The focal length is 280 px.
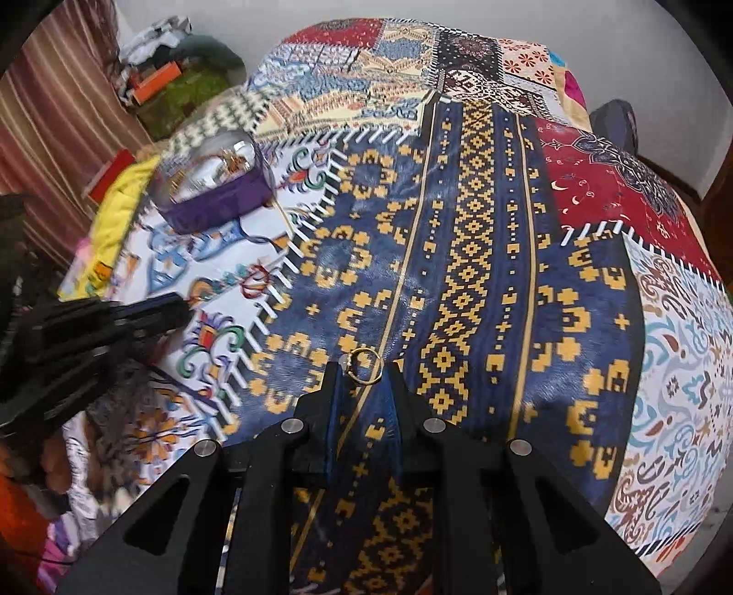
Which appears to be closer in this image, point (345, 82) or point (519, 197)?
point (519, 197)

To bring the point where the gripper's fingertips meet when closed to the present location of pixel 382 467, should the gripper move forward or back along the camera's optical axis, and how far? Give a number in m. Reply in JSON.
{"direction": "back", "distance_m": 0.032}

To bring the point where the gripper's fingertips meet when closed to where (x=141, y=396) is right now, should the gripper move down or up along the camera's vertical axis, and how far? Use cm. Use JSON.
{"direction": "down", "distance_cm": 2.0}

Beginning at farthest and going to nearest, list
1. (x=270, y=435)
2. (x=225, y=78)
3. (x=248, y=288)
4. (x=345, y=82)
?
(x=225, y=78)
(x=345, y=82)
(x=248, y=288)
(x=270, y=435)

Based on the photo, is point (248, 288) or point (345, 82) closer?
point (248, 288)

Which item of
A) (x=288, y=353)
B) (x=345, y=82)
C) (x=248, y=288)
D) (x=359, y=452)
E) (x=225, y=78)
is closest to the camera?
(x=359, y=452)

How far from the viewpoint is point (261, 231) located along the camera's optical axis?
0.579ft

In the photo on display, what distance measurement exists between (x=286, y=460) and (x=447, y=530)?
44 mm

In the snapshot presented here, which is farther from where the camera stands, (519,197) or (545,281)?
(519,197)

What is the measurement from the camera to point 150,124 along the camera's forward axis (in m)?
1.108

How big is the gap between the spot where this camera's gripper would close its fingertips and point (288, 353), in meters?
0.038

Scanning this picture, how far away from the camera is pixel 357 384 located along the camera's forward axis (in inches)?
4.98

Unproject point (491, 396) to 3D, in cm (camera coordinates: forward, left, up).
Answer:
(9.2, -4.9, -3.4)

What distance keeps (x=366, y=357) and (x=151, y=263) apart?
181mm

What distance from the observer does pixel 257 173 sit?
6.90 inches

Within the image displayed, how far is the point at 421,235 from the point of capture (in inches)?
6.32

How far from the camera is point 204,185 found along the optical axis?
18.6 cm

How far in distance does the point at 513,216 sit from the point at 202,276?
0.658 feet

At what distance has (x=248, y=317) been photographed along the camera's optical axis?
15.0 centimetres

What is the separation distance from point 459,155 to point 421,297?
0.362 feet

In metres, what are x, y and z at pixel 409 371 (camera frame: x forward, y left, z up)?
(0.125, -0.024, -0.031)

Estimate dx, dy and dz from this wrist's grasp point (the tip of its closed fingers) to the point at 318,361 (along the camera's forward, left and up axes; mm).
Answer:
(6, 20, 8)

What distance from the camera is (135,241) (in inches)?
7.81

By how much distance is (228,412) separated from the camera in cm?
12.5

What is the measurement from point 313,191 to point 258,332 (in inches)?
4.41

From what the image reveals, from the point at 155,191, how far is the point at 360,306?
291 mm

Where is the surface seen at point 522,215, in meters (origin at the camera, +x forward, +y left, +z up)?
(0.141, -0.098, 0.052)
